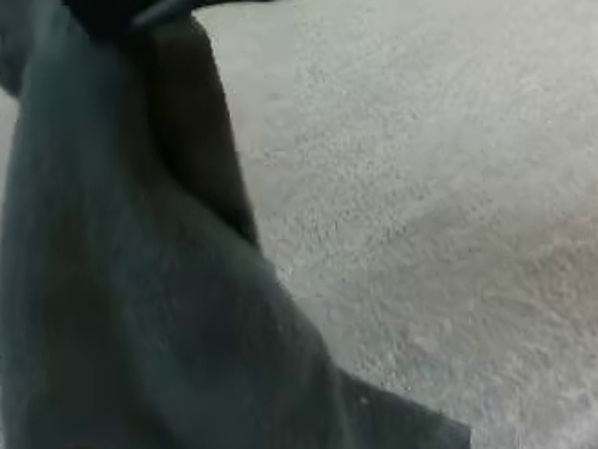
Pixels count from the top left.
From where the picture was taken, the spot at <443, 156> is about 579 mm away.
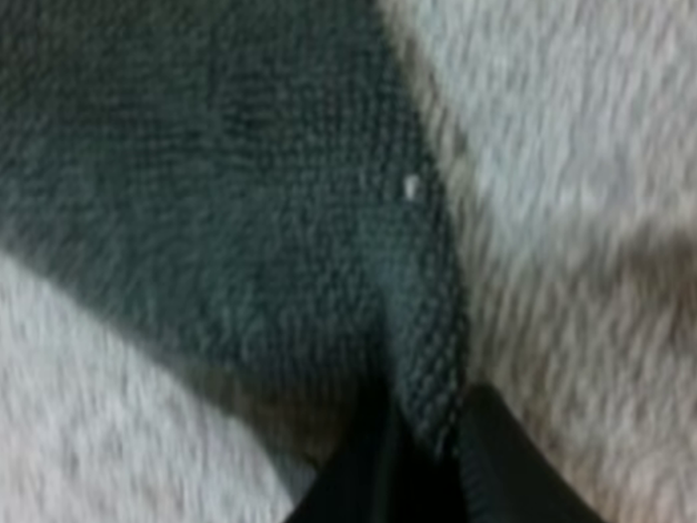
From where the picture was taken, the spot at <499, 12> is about 103 mm away.
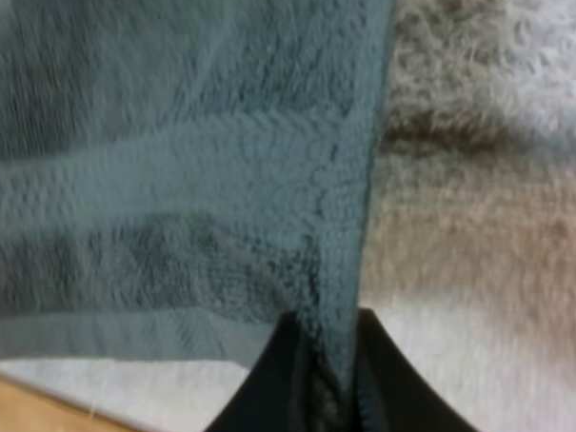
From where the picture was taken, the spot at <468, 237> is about 149 mm away.
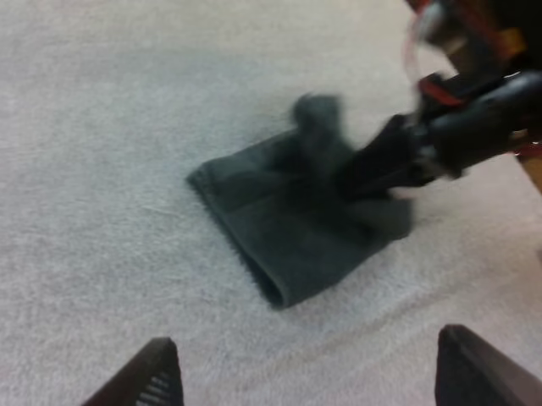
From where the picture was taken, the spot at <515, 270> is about 531 mm away.
